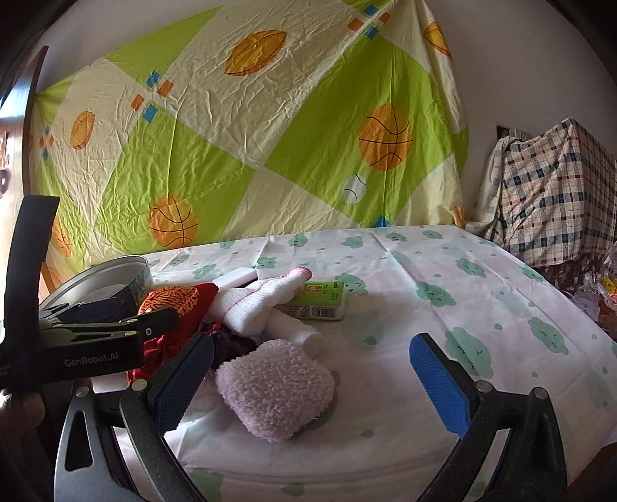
What depth does the camera see the point at (415, 416) at? Roughly is fine.
=> 13 cm
From the camera's point of view, is the fluffy pink cloth seen at (276, 390) or the green packet seen at (324, 299) farther away?
=> the green packet
Need the closer of the cloud-print tablecloth seen at (463, 290) and the point at (319, 214) to the camera.
=> the cloud-print tablecloth seen at (463, 290)
